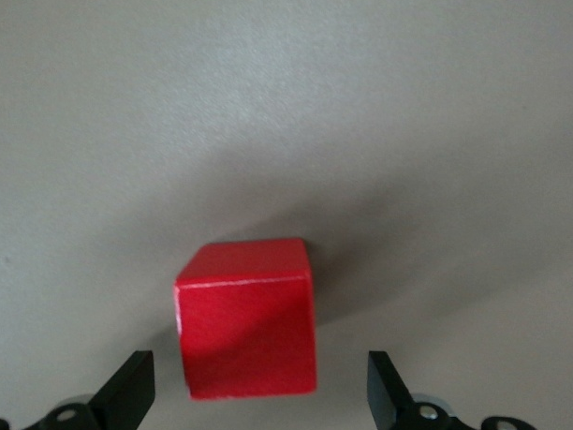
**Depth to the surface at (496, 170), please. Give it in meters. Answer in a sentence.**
Measured from the camera, the surface at (496, 170) is 0.169 m away.

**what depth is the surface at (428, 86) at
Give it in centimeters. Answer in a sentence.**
The distance from the camera to the surface at (428, 86) is 16.2 cm.

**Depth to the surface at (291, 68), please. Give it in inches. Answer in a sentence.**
The estimated depth of the surface at (291, 68) from the camera is 6.3 in.

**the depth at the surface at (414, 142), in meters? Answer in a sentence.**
The distance from the camera to the surface at (414, 142) is 0.166 m.

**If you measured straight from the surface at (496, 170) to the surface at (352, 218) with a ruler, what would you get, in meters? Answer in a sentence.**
The vector from the surface at (496, 170) to the surface at (352, 218) has a length of 0.071 m.

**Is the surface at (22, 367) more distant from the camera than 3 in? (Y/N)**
Y

